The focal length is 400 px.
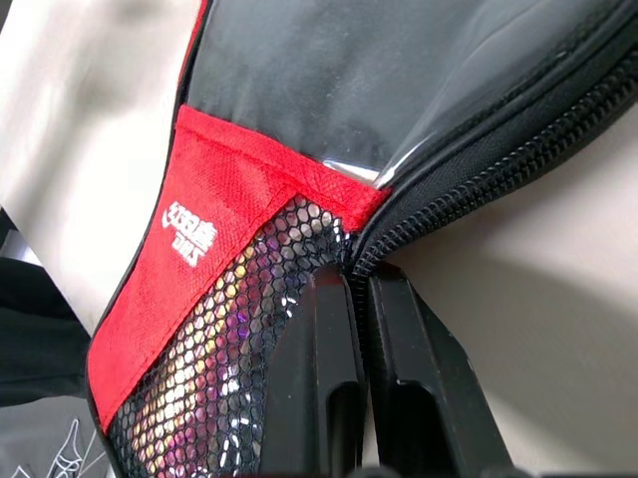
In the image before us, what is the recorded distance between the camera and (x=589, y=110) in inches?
2.59

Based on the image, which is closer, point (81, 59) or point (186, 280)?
point (186, 280)

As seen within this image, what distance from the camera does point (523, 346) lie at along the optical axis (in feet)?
0.304

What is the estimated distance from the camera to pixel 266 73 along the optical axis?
0.434 feet

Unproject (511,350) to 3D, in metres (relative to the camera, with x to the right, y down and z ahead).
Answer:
(0.047, 0.027, 0.094)

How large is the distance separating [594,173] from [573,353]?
4.1 centimetres

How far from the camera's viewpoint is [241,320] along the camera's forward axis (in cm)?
11.1

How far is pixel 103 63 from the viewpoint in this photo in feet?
0.908

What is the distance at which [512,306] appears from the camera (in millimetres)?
95

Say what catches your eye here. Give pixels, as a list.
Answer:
- mesh pocket (234, 340)

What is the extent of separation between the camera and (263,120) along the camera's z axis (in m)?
0.127

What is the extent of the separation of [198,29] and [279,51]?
2.18 inches

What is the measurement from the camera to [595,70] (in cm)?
6.4

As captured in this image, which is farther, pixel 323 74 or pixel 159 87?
pixel 159 87

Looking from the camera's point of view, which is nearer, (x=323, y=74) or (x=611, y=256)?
(x=611, y=256)

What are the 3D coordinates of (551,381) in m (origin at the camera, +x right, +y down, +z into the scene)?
(0.054, 0.033, 0.089)

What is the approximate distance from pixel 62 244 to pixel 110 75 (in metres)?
0.119

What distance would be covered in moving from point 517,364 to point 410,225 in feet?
0.150
